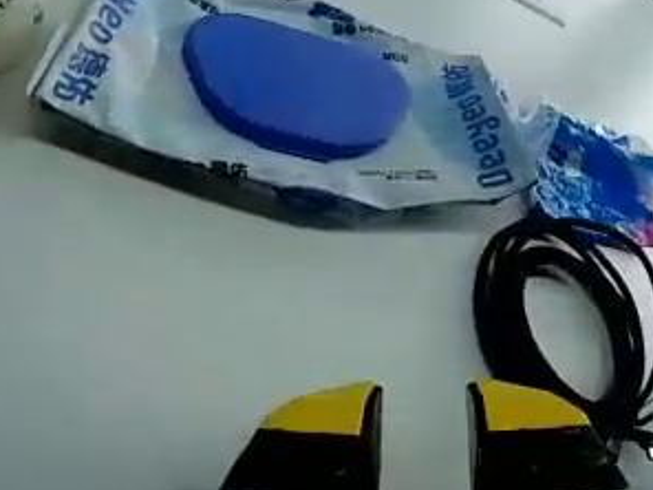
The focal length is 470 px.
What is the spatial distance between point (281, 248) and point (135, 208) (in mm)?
54

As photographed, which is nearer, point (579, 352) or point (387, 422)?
point (387, 422)

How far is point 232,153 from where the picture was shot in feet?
0.539

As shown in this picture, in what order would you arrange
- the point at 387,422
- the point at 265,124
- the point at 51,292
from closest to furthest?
the point at 51,292 → the point at 387,422 → the point at 265,124

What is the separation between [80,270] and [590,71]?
0.434m

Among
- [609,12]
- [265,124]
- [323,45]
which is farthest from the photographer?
[609,12]

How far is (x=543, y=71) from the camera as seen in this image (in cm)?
31.7

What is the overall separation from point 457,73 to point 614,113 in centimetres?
20.7

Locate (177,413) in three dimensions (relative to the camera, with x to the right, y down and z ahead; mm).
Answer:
(-46, 50, 128)

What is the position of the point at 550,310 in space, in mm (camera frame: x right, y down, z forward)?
(103, 33, 199)

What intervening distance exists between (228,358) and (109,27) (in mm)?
134

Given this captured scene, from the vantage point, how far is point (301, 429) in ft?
0.299

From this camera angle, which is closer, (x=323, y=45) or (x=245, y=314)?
(x=245, y=314)

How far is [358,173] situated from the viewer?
0.188m

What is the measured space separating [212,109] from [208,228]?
0.048 meters

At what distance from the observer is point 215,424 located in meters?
0.130

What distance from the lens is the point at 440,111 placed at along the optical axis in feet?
0.730

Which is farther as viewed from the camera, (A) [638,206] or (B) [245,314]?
(A) [638,206]

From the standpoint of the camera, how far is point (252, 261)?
0.160 metres

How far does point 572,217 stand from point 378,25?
0.532ft

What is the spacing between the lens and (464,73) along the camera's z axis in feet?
0.770

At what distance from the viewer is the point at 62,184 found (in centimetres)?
14.5

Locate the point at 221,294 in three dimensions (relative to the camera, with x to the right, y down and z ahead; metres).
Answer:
(-0.035, 0.017, 0.151)
